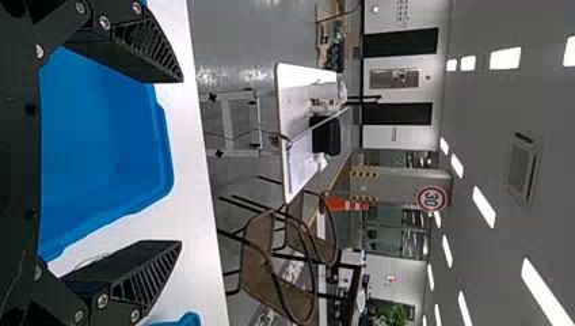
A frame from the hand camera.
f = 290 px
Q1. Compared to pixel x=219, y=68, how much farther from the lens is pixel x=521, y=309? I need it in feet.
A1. Something like 5.1 ft.

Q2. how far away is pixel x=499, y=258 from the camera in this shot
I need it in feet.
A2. Close to 13.9 ft.

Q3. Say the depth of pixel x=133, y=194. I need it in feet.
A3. 1.2 ft or so.

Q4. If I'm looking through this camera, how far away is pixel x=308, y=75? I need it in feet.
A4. 5.1 ft, roughly.

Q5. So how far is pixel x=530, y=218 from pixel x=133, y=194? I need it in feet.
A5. Around 14.4 ft, point to point.

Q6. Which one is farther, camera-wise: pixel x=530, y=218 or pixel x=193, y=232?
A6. The farther one is pixel x=530, y=218.

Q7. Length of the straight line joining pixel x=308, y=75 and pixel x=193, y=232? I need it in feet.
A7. I get 3.8 ft.

